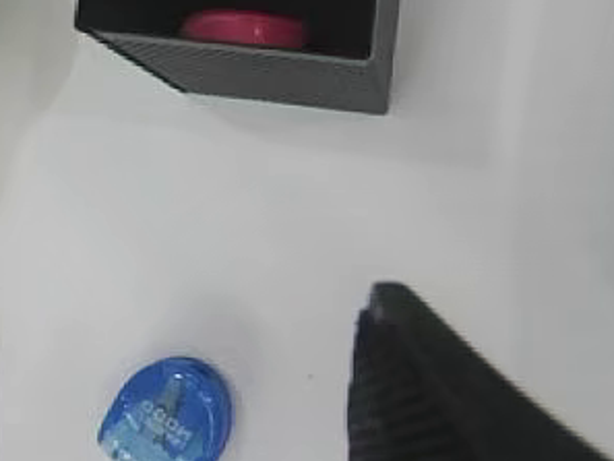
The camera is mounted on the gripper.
Comparing point 364,443 and point 455,133, the smaller distance from the camera belongs to point 364,443.
From the viewpoint of this photo, point 513,269 is 12.9 in away.
The 3D distance between point 197,259 and point 513,269 comes to 3.9 in.
Point 197,259 has a depth from the camera of 13.3 in.
In this photo, of point 255,63 and point 522,123, the one closer to the camera is point 255,63.
Along the camera's viewing axis, point 329,360 is 13.1 in out.
